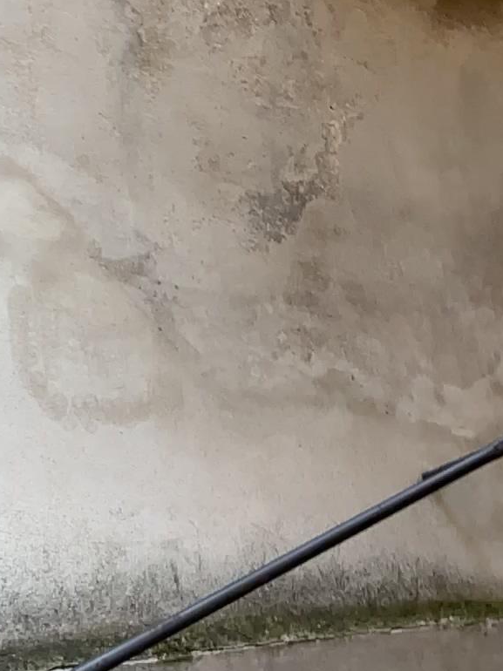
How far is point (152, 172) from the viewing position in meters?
2.84

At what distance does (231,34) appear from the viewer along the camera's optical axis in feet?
10.00

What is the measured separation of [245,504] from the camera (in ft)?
8.74

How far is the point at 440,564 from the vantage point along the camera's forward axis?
281 centimetres

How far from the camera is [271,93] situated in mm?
3056

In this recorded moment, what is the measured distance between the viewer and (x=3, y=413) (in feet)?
8.16

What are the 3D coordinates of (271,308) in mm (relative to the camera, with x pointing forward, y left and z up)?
(2866, -40, 55)

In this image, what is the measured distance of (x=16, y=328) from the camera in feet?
8.39

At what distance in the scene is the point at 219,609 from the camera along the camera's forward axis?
2.51 meters

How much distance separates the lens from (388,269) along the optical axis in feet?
10.0
